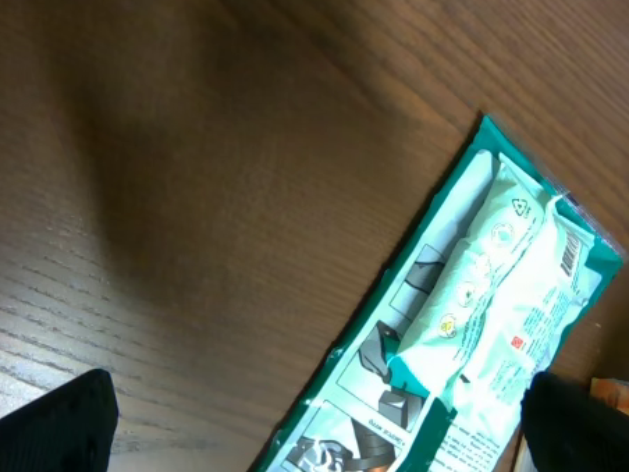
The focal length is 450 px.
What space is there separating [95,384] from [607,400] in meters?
0.32

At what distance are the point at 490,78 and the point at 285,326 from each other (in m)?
0.18

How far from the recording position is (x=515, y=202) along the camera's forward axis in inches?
8.99

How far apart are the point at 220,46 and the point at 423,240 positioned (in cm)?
13.5

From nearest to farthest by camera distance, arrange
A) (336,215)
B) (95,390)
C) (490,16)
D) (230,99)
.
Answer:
(95,390) → (230,99) → (336,215) → (490,16)

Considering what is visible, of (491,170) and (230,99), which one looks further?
(491,170)

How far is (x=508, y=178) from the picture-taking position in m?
0.24

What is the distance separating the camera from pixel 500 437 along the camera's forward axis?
0.26 meters

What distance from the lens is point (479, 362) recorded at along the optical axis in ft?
0.73

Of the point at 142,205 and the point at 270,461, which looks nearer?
the point at 142,205

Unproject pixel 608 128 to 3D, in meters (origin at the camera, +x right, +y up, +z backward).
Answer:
(0.197, 0.072, -0.299)

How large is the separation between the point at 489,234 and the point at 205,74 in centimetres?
15.6

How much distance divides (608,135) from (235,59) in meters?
0.25

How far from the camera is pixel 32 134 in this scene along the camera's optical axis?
177 millimetres

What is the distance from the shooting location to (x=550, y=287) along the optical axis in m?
0.23

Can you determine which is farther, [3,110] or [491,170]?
[491,170]

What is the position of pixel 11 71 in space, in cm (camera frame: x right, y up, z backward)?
(-11.7, 6.4, -17.4)

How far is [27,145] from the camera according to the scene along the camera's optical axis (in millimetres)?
177

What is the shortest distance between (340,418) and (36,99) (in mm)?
194

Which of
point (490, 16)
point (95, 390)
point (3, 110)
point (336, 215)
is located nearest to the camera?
point (95, 390)

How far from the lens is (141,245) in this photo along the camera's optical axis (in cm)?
19.4

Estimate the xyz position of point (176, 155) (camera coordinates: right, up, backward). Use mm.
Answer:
(-61, 35, -198)

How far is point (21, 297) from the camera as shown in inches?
7.04
